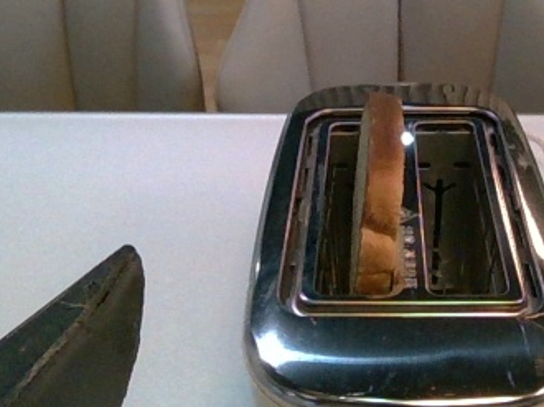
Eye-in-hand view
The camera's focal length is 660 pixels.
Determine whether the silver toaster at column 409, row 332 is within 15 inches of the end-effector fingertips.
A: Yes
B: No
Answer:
A: Yes
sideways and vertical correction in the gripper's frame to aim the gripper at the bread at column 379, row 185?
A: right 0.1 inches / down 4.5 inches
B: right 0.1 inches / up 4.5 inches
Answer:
A: right 0.1 inches / down 4.5 inches
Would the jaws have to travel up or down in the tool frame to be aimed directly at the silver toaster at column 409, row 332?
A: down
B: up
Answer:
A: down
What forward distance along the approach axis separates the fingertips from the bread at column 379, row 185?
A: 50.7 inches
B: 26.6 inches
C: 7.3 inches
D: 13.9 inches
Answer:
C: 7.3 inches
